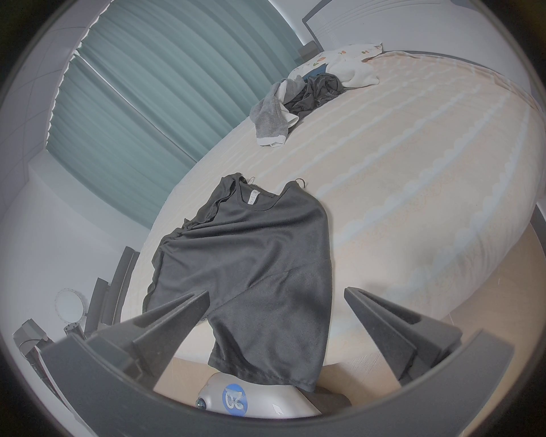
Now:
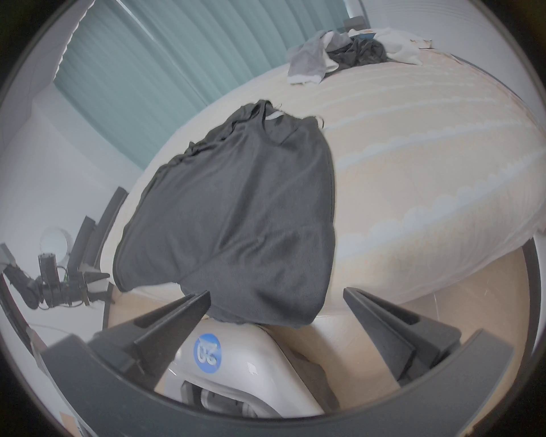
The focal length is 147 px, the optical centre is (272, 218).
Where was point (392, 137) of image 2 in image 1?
[346, 217]
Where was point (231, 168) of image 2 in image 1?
[221, 256]
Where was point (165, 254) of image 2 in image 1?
hidden
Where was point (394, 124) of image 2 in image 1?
[349, 195]
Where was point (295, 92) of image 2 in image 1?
[264, 157]
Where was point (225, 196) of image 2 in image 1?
[221, 286]
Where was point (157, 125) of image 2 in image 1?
[153, 185]
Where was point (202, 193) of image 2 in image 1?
[203, 279]
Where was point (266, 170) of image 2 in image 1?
[247, 264]
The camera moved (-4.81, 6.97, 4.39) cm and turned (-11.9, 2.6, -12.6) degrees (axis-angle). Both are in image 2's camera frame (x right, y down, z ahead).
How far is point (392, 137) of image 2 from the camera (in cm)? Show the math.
Match in image 1: (346, 217)
Lens distortion: too large to triangulate
Estimated depth ≈ 11.8 cm
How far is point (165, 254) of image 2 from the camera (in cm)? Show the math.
Match in image 1: hidden, so can't triangulate
Estimated depth ≈ 19.5 cm
